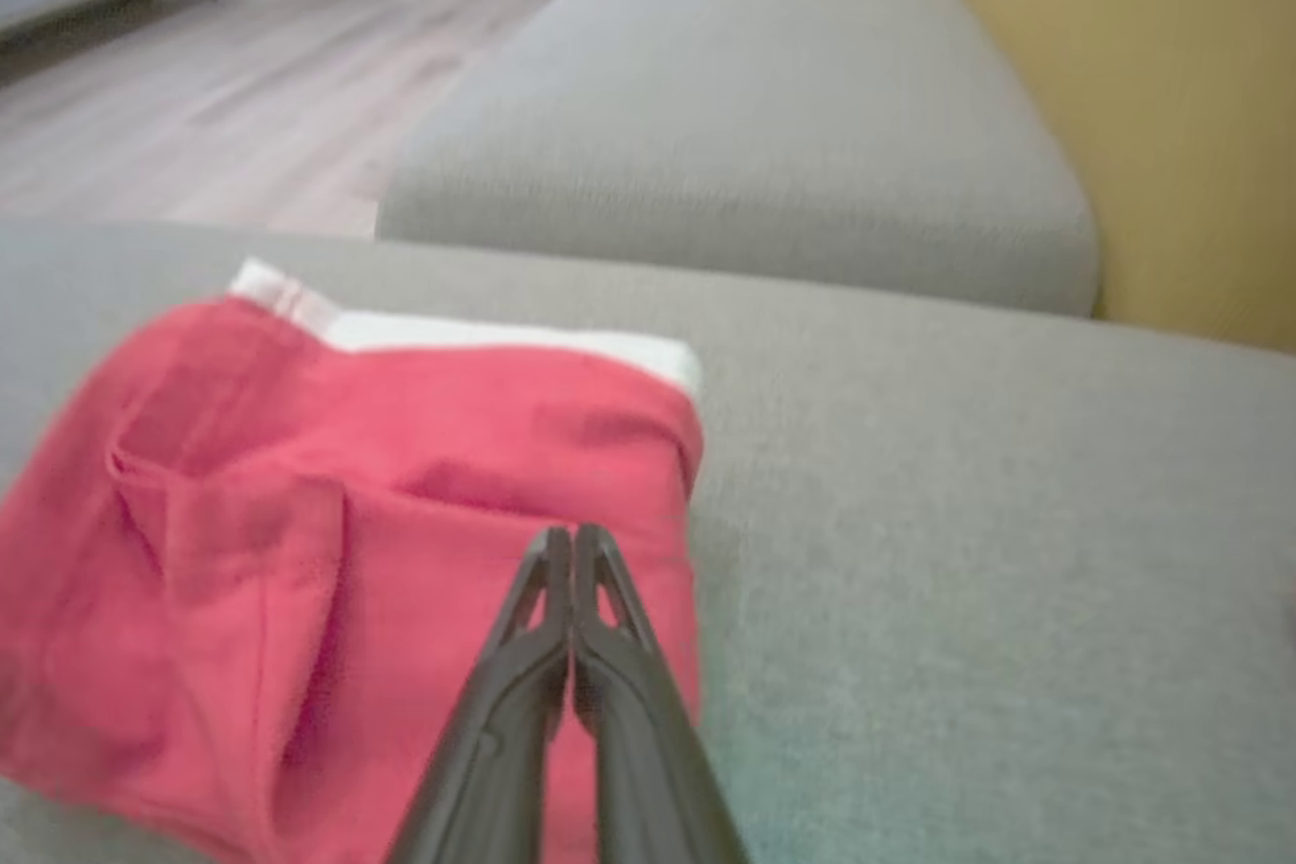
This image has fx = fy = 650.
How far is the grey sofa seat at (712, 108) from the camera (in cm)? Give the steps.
Physical span ≈ 50.1 cm
Edge pixels: (466, 81), (1057, 146)
Apparent span = √((1057 − 466)² + (146 − 81)²) = 595 px
Depth = focal length × physical span ÷ apparent span = 650 × 50.1 ÷ 595 = 54.7 cm
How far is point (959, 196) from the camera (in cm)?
44.9
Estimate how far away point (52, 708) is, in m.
0.127
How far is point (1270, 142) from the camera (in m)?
0.344
